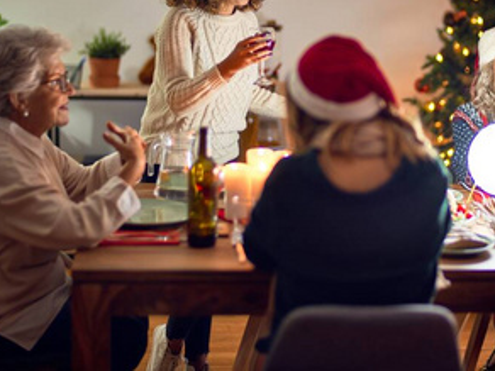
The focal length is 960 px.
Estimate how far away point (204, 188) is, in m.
2.266
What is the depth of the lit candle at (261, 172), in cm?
239.3
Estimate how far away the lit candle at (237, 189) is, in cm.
229.9
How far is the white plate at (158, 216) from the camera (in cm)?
242.6
